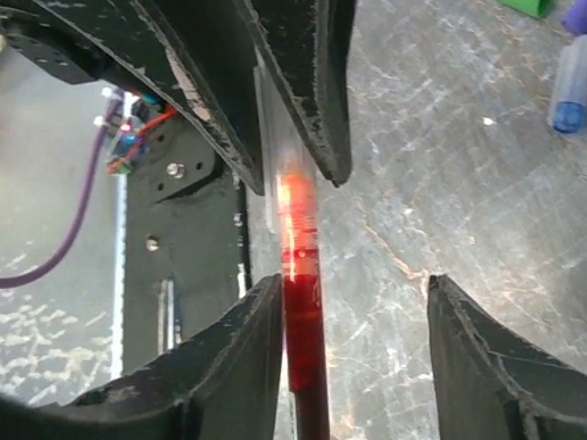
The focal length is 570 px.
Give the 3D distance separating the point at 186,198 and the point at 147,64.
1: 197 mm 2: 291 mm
2: 291 mm
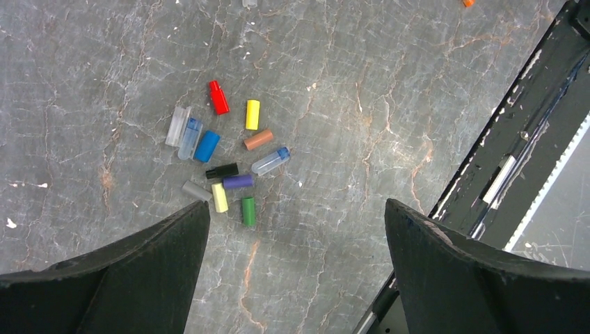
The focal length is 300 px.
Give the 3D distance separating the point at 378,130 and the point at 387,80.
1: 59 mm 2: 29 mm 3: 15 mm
1: 59 mm
